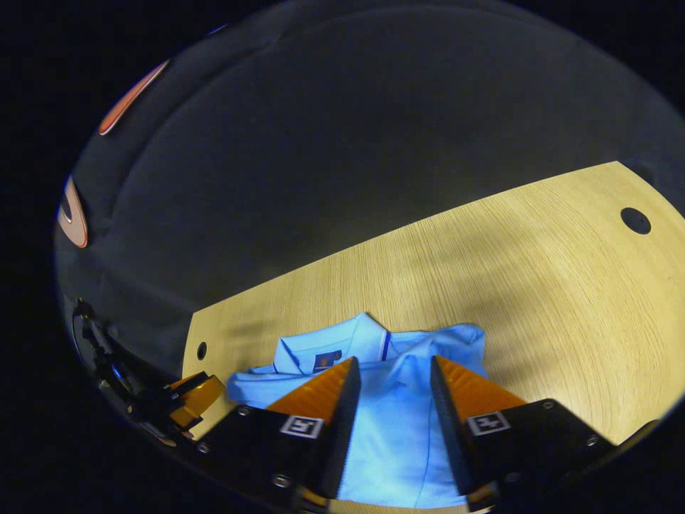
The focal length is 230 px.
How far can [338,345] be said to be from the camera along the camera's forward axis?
24.5 cm

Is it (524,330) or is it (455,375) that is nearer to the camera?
(455,375)

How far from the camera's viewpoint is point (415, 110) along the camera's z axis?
6.07 inches

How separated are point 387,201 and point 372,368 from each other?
8.35 inches

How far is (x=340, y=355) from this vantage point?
23.6 centimetres

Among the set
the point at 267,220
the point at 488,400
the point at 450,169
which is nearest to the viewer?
the point at 488,400

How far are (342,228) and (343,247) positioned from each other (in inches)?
1.89

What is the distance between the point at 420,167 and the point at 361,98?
10.8 cm

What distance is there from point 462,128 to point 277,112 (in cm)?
17.2

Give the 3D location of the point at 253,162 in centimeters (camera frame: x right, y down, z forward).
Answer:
(-9.2, -10.4, 19.7)

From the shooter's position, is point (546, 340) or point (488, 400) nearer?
point (488, 400)

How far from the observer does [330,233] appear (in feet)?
1.02

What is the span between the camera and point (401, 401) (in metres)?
0.16

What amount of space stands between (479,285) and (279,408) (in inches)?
8.58

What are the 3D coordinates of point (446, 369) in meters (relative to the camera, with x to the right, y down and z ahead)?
(0.059, 0.078, 0.112)

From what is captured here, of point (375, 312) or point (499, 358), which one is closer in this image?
point (499, 358)

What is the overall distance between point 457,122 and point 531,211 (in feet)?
0.55

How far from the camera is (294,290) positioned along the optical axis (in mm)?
361

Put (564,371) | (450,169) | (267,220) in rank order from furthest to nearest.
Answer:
1. (267,220)
2. (450,169)
3. (564,371)

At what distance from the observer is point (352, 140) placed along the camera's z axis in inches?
7.36

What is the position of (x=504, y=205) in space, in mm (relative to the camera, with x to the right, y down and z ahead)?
(214, -82, 245)

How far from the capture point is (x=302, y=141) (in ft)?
0.60

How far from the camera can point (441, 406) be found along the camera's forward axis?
0.08 m
